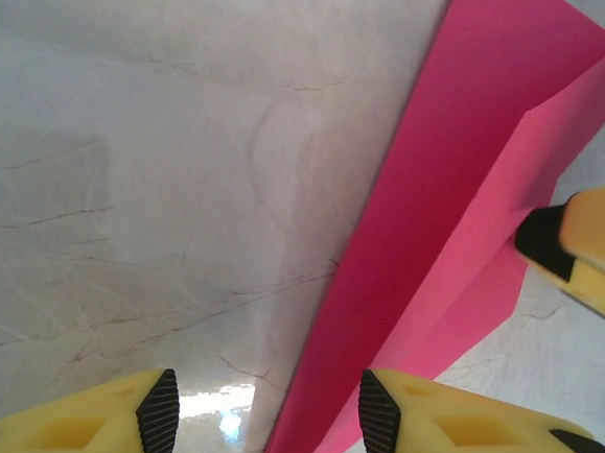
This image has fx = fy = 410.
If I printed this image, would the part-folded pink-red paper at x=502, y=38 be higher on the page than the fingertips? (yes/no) Yes
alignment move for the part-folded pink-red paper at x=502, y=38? 79 millimeters to the right, 72 millimeters up
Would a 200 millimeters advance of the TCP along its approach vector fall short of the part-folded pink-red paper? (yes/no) No
